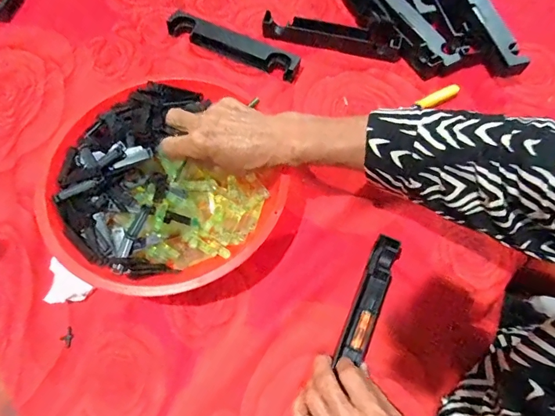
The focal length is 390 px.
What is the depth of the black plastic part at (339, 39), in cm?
54.9
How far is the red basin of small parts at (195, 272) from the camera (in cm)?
41.8
